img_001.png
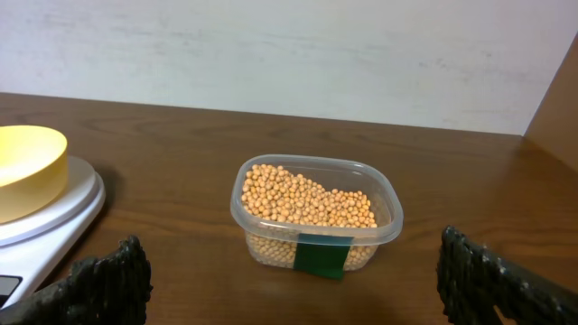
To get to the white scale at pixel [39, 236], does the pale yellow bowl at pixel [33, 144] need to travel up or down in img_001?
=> down
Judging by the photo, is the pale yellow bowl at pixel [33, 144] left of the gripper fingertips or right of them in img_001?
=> left
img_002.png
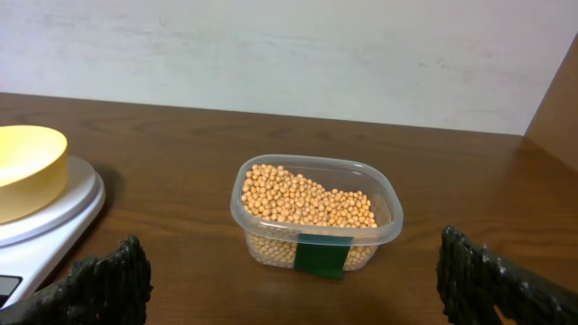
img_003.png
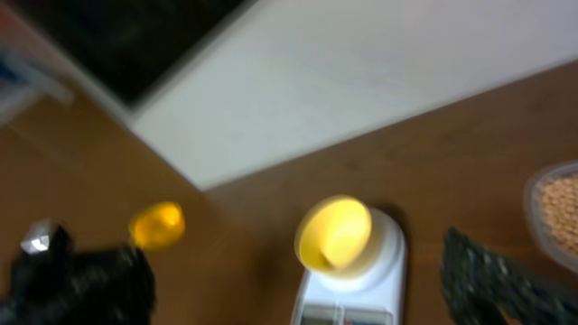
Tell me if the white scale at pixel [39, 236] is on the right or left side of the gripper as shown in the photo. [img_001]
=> left
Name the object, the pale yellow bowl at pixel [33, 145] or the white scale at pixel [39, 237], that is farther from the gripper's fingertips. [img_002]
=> the pale yellow bowl
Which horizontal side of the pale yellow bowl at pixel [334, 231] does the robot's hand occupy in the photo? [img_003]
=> left
